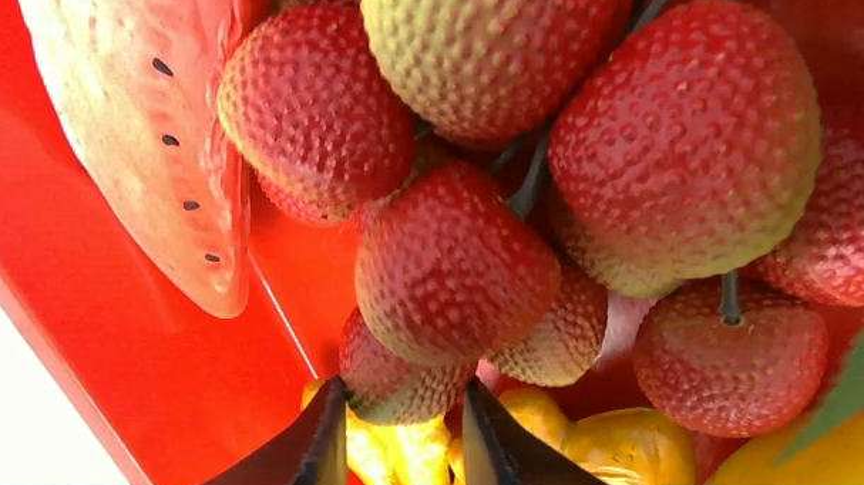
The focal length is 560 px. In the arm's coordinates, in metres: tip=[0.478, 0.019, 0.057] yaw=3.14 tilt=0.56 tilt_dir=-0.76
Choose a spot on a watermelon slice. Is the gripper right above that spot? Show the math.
Watermelon slice: pixel (131, 46)
Where the gripper would land: (407, 391)
Error right in the picture ≈ -0.060 m
Error up in the picture ≈ 0.084 m
Picture right, in the arm's axes = (cos(yaw), sin(yaw)) = (cos(3.14), sin(3.14)) = (-1.000, 0.002)
Picture up, in the arm's axes = (-sin(yaw), cos(yaw)) = (-0.002, -1.000)
Move = error right · picture right + error up · picture up = -0.060 · (-1.000, 0.002) + 0.084 · (-0.002, -1.000) = (0.060, -0.084) m
Goal = tip + move = (0.478, 0.019) + (0.060, -0.084) = (0.538, -0.065) m
Distance to move = √(0.060² + (-0.084)²) = 0.103 m
Lined up (within 0.02 m)? 0.103 ≥ 0.02, so no
